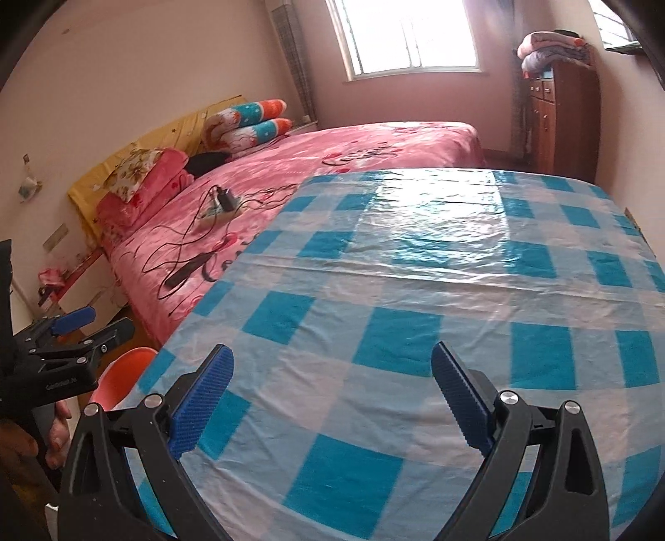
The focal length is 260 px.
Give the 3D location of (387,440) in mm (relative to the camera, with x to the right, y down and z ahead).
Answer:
(31, 98, 127)

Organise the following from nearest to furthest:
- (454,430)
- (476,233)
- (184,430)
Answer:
(184,430) → (454,430) → (476,233)

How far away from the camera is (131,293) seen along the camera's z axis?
2.270ft

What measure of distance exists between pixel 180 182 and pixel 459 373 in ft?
6.091

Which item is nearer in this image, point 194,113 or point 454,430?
point 454,430

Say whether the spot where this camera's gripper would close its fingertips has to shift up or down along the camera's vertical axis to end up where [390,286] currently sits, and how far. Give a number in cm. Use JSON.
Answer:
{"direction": "up", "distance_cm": 2.7}

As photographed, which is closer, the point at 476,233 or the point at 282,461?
the point at 282,461

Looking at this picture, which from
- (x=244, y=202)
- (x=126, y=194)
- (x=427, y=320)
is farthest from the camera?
(x=126, y=194)

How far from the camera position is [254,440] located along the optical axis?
0.142 m

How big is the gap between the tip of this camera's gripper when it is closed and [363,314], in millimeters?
83

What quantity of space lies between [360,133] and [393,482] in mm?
1535

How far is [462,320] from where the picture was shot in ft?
0.584

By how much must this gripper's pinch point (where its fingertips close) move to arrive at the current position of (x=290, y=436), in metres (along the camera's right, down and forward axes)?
(-0.030, 0.068, 0.013)

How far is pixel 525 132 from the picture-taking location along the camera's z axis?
5.053 feet

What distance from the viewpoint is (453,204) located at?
30.9cm

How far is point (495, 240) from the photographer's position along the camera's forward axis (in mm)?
235

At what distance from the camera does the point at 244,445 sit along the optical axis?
14.0 cm

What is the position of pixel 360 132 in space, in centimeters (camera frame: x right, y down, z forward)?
(15.1, -83.9, 134.3)

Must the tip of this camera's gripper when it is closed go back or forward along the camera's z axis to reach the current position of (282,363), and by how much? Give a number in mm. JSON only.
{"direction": "forward", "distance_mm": 60}

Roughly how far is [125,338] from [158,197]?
1582 millimetres

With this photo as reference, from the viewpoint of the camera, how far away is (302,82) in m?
2.333

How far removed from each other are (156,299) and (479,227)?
658 millimetres

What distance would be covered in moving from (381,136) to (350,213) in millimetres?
1029

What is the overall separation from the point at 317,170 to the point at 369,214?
61.2 centimetres

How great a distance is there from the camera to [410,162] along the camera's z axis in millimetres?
702

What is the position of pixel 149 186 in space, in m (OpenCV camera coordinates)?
(-1.140, -0.543, 1.198)

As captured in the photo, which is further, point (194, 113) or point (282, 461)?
point (194, 113)
